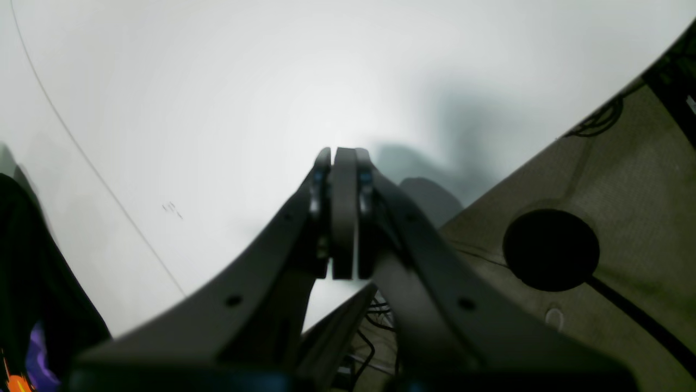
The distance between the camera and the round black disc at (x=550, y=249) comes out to 77.9 cm.
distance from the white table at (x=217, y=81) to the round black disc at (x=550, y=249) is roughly 87.5 cm
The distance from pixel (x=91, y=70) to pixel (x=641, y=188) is 105.6 cm.
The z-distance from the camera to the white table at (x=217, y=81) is 20.1 cm.
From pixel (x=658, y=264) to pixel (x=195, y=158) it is 104.2 cm.
